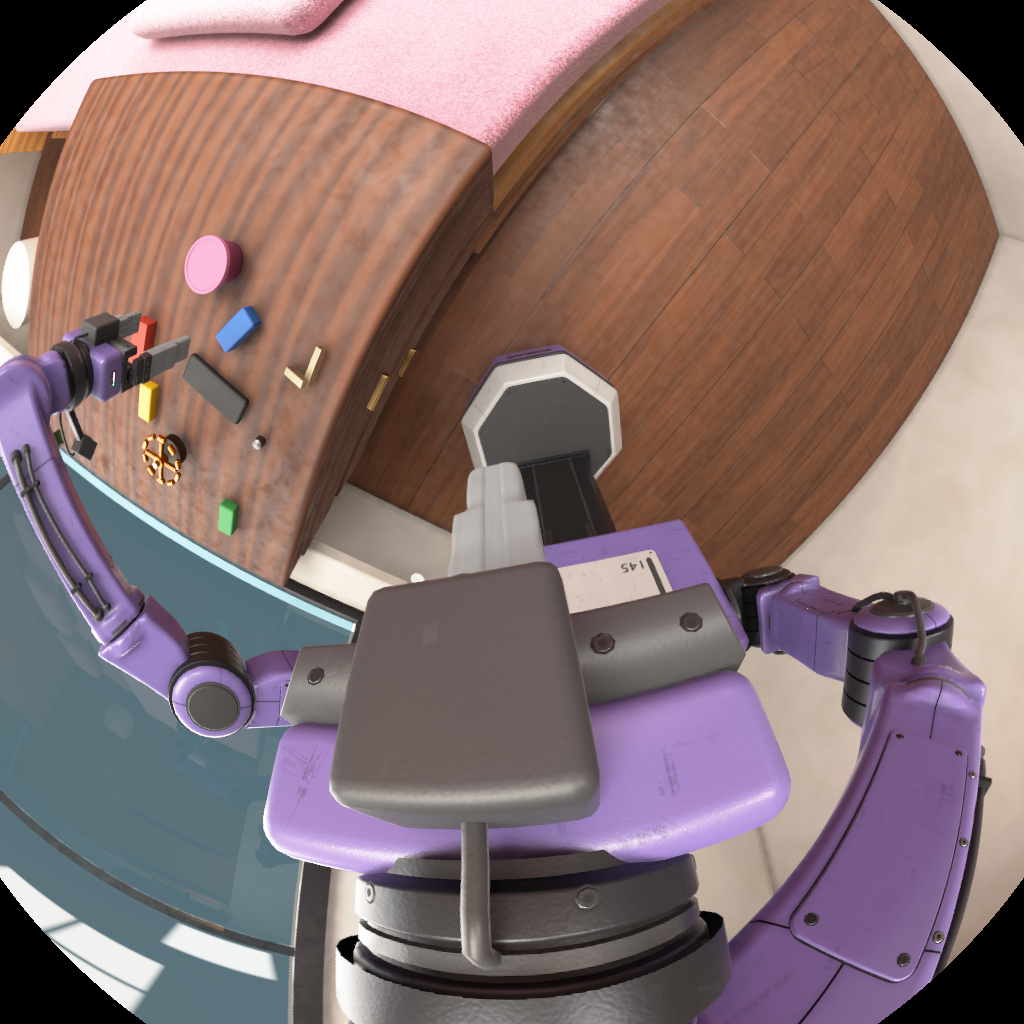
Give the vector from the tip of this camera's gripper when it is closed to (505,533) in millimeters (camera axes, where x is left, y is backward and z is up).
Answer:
(-3, 45, -14)

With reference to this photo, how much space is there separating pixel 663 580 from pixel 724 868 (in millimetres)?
1640

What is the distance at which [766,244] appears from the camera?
3.037 ft

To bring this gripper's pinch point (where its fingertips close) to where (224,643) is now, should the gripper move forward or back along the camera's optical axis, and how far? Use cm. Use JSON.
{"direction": "forward", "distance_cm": 14.3}

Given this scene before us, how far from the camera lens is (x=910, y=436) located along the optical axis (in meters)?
1.261

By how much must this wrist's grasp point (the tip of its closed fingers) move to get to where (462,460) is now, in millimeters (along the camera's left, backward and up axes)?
(184, -1278, 189)

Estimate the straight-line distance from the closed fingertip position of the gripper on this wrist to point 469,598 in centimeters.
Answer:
10.7

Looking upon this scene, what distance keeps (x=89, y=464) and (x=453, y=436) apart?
1.250 m

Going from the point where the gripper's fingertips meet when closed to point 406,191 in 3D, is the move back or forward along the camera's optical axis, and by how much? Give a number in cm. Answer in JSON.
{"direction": "forward", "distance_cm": 22.2}

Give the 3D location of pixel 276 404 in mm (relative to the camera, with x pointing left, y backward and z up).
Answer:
(408, -552, 186)

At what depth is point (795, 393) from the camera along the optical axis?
4.173ft

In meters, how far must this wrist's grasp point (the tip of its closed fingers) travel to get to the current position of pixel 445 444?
1.284

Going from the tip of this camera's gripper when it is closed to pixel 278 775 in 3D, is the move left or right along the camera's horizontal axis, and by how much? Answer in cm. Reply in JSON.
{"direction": "left", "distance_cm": 3.9}

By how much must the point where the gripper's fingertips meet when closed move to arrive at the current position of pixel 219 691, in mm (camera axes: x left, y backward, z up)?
(264, -90, -173)

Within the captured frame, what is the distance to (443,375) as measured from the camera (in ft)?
4.067

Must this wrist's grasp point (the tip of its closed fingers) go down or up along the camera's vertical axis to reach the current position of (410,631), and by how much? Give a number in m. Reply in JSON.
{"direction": "down", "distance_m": 0.024}

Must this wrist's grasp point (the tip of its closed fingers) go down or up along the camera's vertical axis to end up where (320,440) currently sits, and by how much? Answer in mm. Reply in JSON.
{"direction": "up", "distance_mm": 117}

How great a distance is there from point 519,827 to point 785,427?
1857 millimetres

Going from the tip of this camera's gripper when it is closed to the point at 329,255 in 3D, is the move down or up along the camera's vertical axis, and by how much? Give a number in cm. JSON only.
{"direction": "up", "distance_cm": 36.9}

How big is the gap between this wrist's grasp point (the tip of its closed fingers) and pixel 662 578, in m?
0.377
